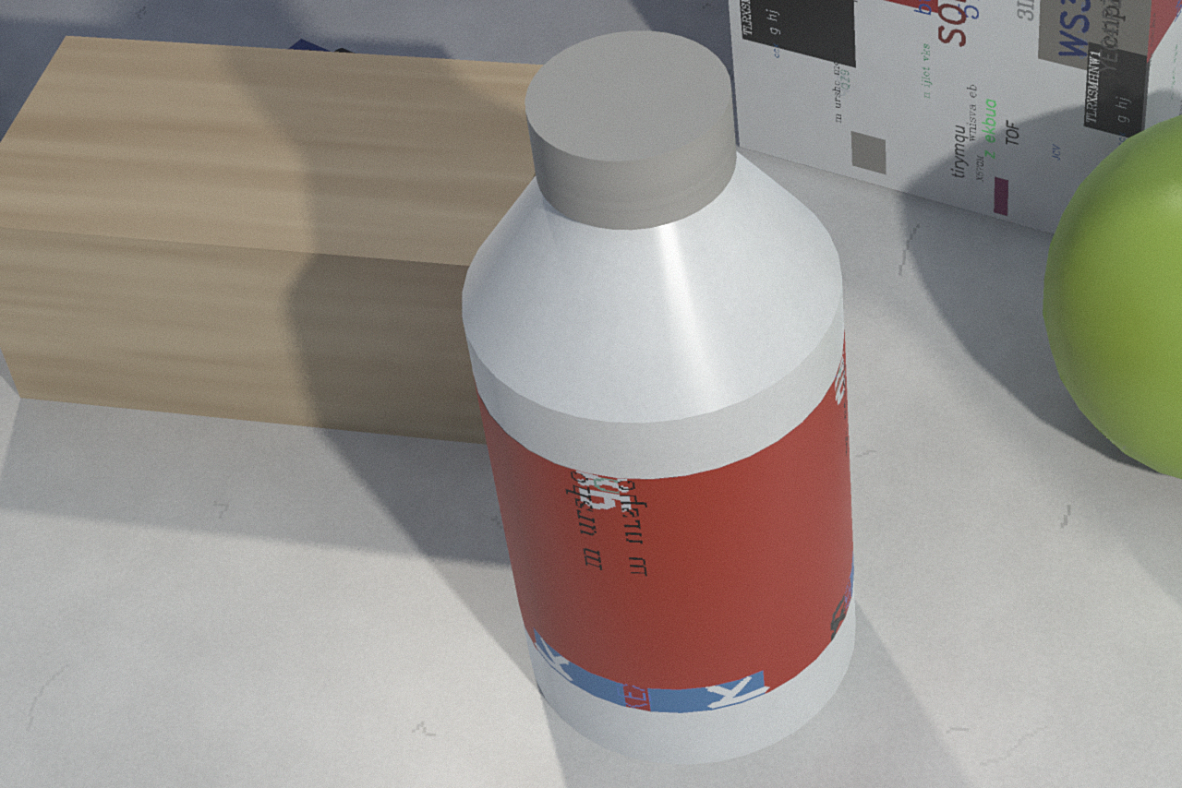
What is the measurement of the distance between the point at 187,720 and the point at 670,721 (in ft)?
0.298

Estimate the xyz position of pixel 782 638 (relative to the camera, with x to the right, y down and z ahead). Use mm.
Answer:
(32, 41, 391)

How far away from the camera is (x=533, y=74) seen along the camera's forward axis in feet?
1.541

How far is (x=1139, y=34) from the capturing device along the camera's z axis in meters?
0.446

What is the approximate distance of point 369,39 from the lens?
565mm

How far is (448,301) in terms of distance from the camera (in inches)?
17.32

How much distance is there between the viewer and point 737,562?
37.2 centimetres

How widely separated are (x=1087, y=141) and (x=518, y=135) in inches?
4.48

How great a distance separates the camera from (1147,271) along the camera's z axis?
402 mm

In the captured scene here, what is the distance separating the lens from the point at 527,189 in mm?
360

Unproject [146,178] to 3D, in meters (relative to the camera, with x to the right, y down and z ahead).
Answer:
(-0.087, -0.042, 0.459)

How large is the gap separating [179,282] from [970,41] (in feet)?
0.534

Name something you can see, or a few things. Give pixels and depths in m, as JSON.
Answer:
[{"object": "bottle", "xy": [666, 412], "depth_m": 0.347}]

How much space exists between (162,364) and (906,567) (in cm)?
15.4

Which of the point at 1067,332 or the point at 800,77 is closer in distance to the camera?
the point at 1067,332

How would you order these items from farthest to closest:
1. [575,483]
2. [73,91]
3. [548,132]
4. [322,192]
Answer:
[73,91], [322,192], [575,483], [548,132]

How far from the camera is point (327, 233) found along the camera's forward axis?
44.2 cm

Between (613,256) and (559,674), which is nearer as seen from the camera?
(613,256)
